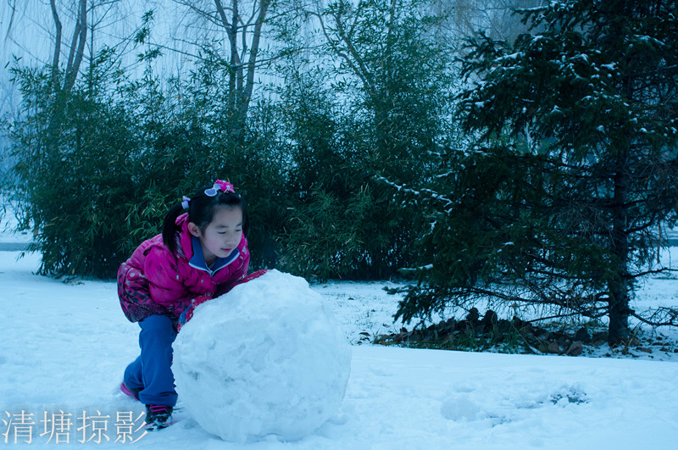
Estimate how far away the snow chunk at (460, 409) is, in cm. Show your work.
Opposite edges: (440, 408), (479, 408)
Physical size ≈ 16.8 cm
Size in the image = 479 − 440 = 39 px
Focal length ≈ 530 px
Depth = focal length × physical size ÷ size in the image = 530 × 16.8 ÷ 39 = 228.3 cm
